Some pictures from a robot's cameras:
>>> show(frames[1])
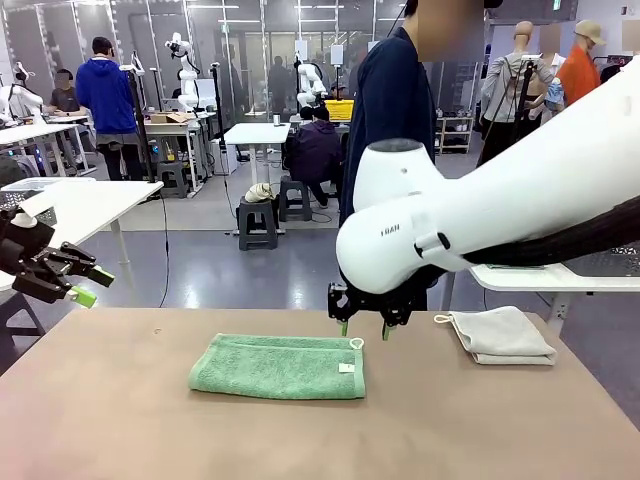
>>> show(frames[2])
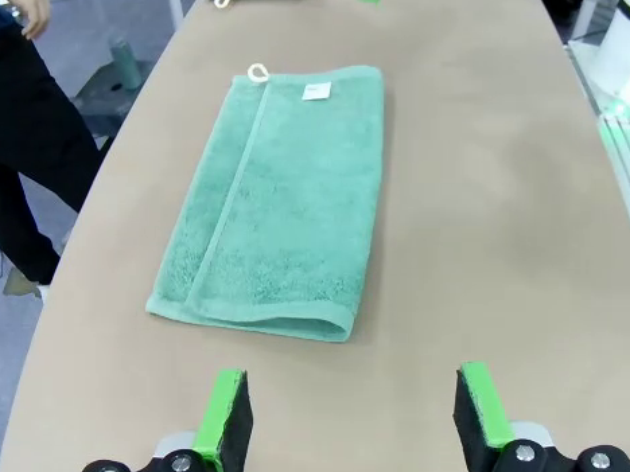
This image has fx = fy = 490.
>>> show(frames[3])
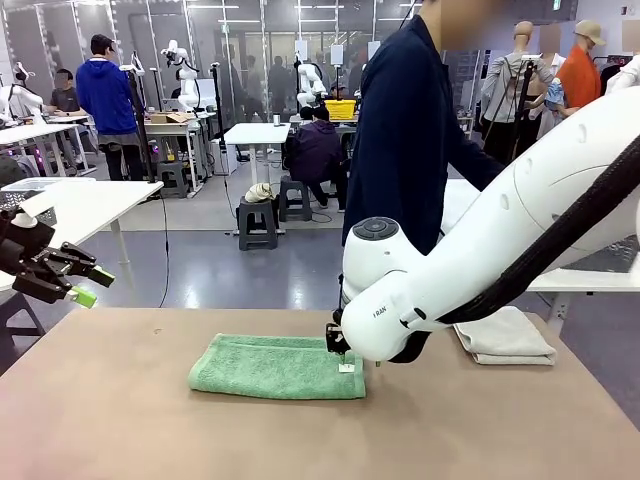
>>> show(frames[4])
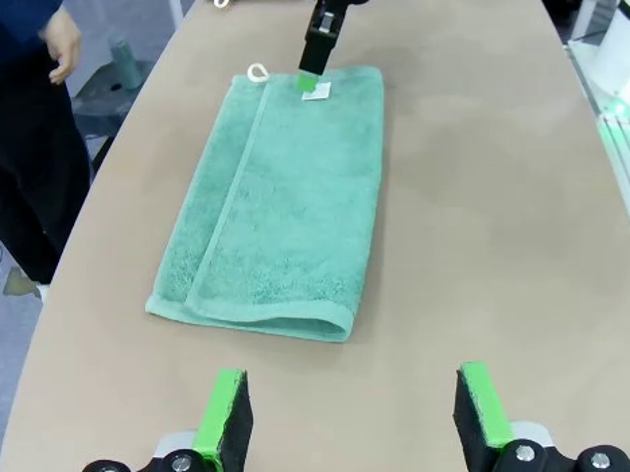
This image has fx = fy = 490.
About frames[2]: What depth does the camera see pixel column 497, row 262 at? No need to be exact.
The depth is 0.43 meters.

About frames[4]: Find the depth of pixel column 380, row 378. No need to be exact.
It's roughly 0.38 meters from the lens.

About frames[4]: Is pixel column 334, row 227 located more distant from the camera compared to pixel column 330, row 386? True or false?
true

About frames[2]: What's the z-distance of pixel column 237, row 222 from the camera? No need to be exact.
The depth is 0.47 meters.

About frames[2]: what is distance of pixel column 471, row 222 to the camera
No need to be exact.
Depth: 0.46 meters.

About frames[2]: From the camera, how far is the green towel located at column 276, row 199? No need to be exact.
0.49 meters.

